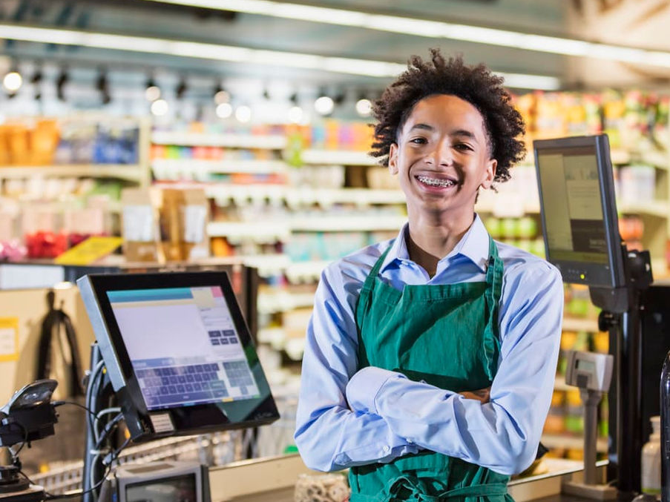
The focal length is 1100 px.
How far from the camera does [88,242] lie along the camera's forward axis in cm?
468

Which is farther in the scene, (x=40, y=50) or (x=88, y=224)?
(x=40, y=50)

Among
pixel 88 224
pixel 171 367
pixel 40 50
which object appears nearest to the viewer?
pixel 171 367

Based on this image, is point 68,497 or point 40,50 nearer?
point 68,497

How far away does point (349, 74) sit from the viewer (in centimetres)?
1861

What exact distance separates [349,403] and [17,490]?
69cm

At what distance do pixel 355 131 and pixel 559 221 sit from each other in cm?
662

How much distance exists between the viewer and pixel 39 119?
342 inches

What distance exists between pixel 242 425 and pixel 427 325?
26.2 inches

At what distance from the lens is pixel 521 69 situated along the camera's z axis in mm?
16865

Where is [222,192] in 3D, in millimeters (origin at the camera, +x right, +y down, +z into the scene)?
(-907, -475, 8930)

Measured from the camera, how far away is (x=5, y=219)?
524 cm

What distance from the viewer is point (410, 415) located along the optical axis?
5.95ft

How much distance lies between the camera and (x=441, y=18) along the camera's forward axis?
8.67m

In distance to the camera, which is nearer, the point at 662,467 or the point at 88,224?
the point at 662,467

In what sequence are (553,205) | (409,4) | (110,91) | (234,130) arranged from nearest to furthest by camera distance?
(553,205) → (234,130) → (409,4) → (110,91)

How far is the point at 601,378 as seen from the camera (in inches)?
112

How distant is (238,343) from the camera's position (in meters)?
2.54

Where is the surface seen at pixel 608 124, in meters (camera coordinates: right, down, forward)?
(1.87, -0.86, 7.50)

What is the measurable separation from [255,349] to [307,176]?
6.74 metres

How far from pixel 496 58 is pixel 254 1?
10018 millimetres

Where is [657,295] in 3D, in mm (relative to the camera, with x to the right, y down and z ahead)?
(921, 127, 3135)

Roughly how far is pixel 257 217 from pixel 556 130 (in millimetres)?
2645
